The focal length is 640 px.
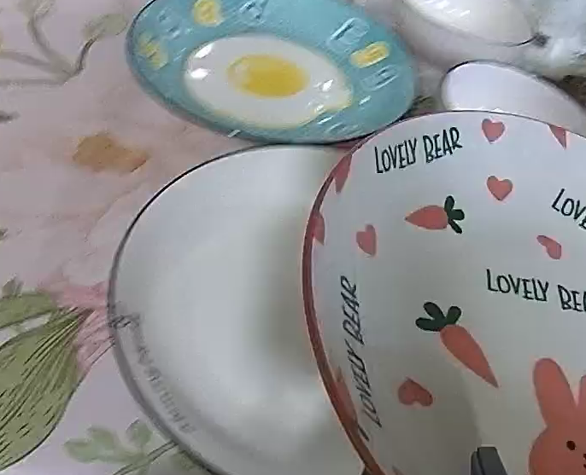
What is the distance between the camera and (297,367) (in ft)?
0.911

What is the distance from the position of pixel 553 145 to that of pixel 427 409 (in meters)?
0.134

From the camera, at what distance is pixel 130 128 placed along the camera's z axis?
389mm

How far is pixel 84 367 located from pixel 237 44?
274 mm

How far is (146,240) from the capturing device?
288mm

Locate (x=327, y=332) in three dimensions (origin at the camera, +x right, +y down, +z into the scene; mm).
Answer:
(9, 24, 161)

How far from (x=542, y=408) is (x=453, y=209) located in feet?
0.261

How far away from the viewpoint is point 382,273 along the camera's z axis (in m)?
0.201

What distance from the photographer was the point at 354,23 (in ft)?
1.572

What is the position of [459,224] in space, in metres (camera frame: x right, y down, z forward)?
(0.060, -0.005, 0.228)

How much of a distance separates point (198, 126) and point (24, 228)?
13.0cm

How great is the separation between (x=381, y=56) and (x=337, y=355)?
0.347 metres

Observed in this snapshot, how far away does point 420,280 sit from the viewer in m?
0.208

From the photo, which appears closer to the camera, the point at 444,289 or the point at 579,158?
the point at 444,289

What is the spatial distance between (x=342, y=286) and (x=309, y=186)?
6.63 inches

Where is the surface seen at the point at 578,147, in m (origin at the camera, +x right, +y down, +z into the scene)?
(0.118, -0.041, 0.249)

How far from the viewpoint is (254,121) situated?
16.01 inches

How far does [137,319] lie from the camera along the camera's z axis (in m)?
0.265

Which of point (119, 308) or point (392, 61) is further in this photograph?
point (392, 61)

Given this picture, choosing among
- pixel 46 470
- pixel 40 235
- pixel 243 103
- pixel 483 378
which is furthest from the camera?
pixel 243 103

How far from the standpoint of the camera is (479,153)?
0.240 meters

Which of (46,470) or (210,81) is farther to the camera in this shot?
(210,81)

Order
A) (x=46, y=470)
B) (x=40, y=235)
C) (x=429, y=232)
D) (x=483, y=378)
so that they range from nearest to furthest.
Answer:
(x=483, y=378)
(x=429, y=232)
(x=46, y=470)
(x=40, y=235)
